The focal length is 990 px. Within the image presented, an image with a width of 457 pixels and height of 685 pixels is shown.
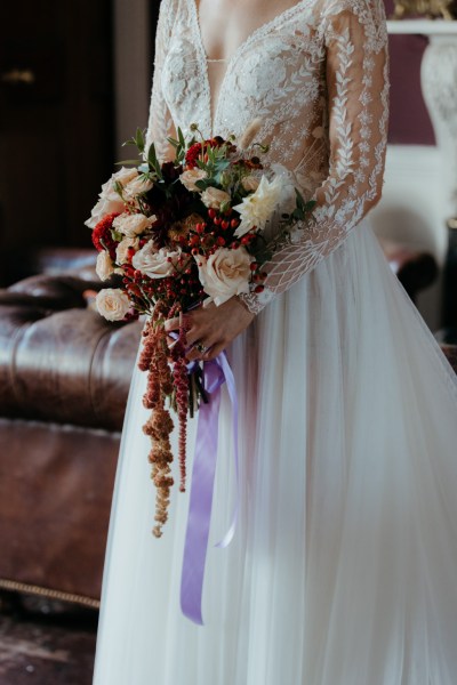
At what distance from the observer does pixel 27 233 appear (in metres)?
5.71

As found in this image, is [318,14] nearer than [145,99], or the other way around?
[318,14]

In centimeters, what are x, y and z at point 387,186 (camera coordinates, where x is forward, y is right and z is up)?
(545, 88, 86)

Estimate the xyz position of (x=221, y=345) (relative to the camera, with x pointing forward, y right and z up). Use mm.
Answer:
(1704, -13, -5)

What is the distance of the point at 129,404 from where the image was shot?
6.72 feet

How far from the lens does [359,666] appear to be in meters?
1.80

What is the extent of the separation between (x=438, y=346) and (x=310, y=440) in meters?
0.35

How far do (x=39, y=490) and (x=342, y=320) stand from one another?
1085mm

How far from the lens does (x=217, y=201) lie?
159cm

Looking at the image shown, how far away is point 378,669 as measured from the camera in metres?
1.81

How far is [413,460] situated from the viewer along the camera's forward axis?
1.83 m

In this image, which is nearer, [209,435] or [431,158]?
[209,435]

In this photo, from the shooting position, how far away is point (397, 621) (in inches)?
71.1

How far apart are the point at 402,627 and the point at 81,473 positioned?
0.98 meters

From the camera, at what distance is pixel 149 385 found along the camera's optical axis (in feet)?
5.52

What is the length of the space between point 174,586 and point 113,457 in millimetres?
557

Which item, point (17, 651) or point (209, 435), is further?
point (17, 651)

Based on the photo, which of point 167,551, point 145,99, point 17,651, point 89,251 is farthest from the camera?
point 145,99

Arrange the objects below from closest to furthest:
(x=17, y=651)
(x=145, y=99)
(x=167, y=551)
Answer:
(x=167, y=551)
(x=17, y=651)
(x=145, y=99)

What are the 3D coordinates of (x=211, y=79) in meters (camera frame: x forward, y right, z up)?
(1.88, -0.03, 0.50)

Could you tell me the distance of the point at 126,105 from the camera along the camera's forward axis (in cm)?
627

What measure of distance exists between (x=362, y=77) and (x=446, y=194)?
3.71 m

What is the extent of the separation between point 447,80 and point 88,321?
3.13m
